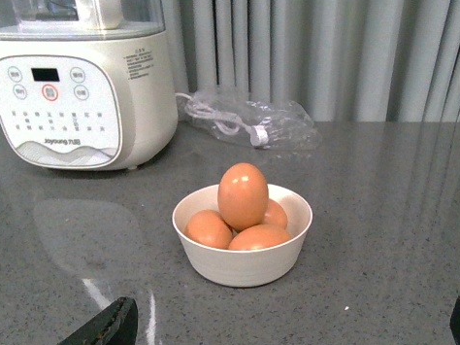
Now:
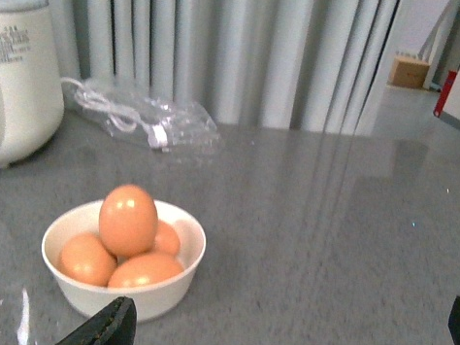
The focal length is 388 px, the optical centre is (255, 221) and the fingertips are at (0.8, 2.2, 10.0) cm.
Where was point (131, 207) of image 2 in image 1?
[245, 181]
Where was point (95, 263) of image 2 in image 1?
[216, 232]
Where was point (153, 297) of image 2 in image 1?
[268, 261]
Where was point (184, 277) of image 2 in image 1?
[295, 243]
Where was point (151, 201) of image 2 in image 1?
[263, 178]
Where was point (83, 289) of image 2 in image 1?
[209, 251]
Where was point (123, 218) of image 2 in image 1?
[239, 191]
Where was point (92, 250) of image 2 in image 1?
[213, 221]
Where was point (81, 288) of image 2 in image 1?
[206, 250]
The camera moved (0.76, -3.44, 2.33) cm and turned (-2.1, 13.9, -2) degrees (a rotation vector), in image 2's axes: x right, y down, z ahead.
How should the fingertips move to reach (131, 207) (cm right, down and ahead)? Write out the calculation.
In image 1: (245, 181)
Lens distortion: small
Corrected for the turn = (245, 181) rotated by (2.1, -13.9, 2) degrees = (150, 163)
Shift in y = 163 - 207 = -44 px
Pixels from centre = 163 - 221 = -58 px
Depth = (focal length × move down - pixels from centre × move ahead) / shift = (388 × (-3.44) - (-58) × 2.33) / (-44) = (-1334.72 - (-135.14)) / (-44) = -1199.58 / (-44) = 27.3 cm
Right of the camera = (x - centre x) × depth / focal length = (131 - 255) × 27.3 / 388 = -8.7 cm
Down from the camera = (y - centre y) × depth / focal length = (207 - 221) × 27.3 / 388 = -1.0 cm
Offset = (right, down, depth) - fingertips = (-8.7, -1.0, 27.3) - (0.8, 2.2, 10.0) = (-9.5, -3.2, 17.3) cm
Between the fingers? no
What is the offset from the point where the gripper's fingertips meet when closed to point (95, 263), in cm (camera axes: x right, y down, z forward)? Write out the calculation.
In image 1: (216, 232)
Lens distortion: small
Corrected for the turn = (216, 232) rotated by (2.1, -13.9, 2) degrees = (116, 215)
Shift in y = 215 - 263 = -48 px
Pixels from centre = 215 - 221 = -6 px
Depth = (focal length × move down - pixels from centre × move ahead) / shift = (388 × (-3.44) - (-6) × 2.33) / (-48) = (-1334.72 - (-13.98)) / (-48) = -1320.74 / (-48) = 27.5 cm
Right of the camera = (x - centre x) × depth / focal length = (95 - 255) × 27.5 / 388 = -11.3 cm
Down from the camera = (y - centre y) × depth / focal length = (263 - 221) × 27.5 / 388 = 3.0 cm
Offset = (right, down, depth) - fingertips = (-11.3, 3.0, 27.5) - (0.8, 2.2, 10.0) = (-12.1, 0.8, 17.5) cm
Between the fingers? no
